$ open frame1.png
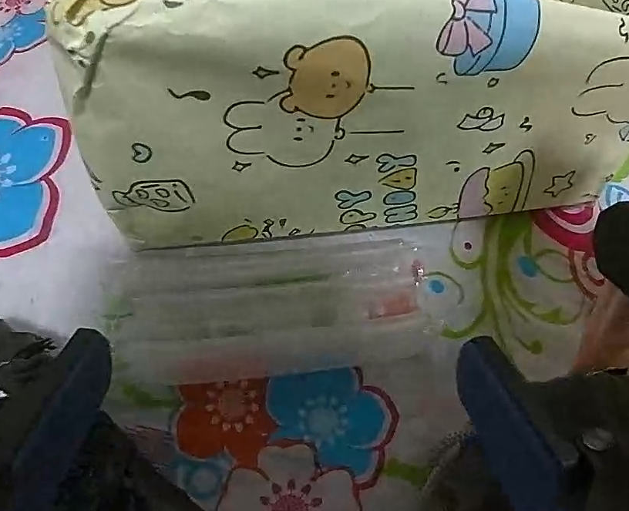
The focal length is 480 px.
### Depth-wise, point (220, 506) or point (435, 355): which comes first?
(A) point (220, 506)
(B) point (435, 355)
A

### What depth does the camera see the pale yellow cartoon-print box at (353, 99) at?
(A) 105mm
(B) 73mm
A

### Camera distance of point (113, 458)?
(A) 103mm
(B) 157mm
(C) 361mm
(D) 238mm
A

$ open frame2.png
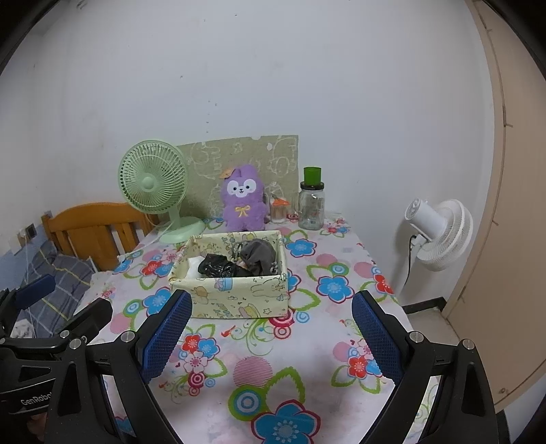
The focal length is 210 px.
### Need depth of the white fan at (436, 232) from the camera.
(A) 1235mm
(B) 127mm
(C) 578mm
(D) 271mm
C

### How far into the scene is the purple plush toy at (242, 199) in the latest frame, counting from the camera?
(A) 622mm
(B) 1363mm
A

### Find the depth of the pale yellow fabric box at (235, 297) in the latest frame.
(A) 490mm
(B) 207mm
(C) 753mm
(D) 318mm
D

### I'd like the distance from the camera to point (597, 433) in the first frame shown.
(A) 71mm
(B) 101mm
A

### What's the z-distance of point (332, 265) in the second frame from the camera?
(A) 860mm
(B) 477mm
B

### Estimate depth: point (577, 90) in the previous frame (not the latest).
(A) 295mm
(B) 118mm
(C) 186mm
B

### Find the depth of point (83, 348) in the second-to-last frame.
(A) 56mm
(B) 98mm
B

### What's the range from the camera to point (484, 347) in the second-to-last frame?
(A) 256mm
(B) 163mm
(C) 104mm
C

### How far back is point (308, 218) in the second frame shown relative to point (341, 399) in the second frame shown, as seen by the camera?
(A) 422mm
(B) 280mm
A

